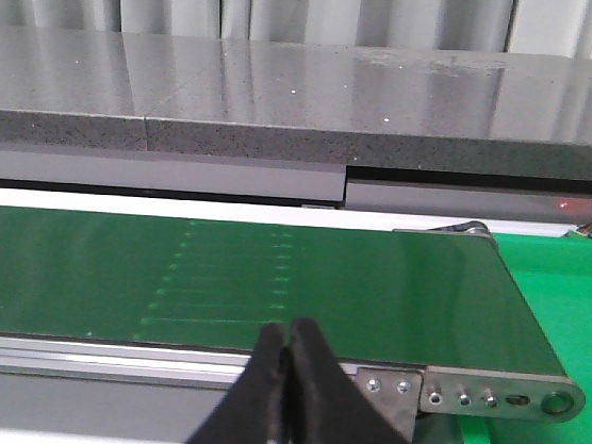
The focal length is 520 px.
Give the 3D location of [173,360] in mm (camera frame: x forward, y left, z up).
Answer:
(283, 66, -75)

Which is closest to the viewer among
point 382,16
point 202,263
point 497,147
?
point 202,263

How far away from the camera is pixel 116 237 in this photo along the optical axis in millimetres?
380

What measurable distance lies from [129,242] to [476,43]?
3.167 feet

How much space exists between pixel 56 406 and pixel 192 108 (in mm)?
366

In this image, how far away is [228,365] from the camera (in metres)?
0.282

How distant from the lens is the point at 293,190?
599 millimetres

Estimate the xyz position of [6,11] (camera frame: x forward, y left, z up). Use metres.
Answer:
(1.133, 0.628, 0.458)

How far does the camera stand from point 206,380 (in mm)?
284

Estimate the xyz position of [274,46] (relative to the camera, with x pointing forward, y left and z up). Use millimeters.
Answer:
(1025, 43, 343)

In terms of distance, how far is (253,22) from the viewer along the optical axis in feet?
3.565

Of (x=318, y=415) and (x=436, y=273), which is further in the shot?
(x=436, y=273)

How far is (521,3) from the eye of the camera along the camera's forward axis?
1052 millimetres

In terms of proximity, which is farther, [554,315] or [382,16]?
[382,16]

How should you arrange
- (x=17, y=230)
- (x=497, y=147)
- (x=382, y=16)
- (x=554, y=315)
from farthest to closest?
(x=382, y=16) > (x=497, y=147) > (x=554, y=315) > (x=17, y=230)

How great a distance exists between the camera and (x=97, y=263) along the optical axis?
34.8 cm

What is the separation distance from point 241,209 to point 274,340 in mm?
490

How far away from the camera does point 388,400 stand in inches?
11.02

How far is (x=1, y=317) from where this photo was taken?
0.294m

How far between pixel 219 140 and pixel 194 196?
8.4 cm

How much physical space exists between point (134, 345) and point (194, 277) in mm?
69

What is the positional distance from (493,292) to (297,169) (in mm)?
294
